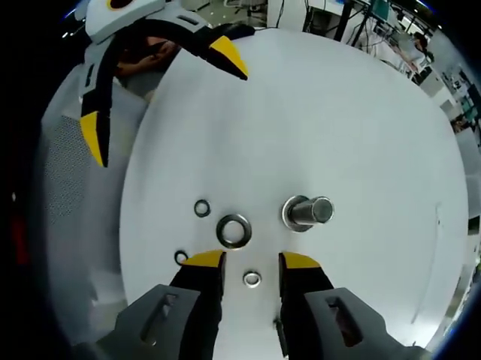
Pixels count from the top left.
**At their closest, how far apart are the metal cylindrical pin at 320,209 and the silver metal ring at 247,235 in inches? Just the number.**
1.5

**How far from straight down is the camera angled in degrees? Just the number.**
15

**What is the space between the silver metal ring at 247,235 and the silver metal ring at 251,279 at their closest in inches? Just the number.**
1.0

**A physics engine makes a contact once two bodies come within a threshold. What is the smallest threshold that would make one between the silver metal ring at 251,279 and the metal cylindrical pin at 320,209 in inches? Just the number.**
2.5

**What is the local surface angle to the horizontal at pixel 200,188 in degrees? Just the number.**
0

